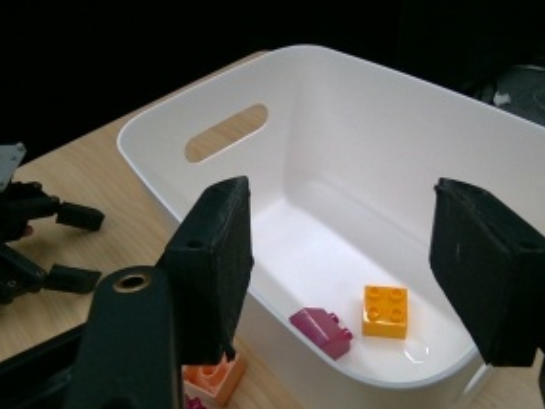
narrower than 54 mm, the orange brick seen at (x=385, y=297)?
yes
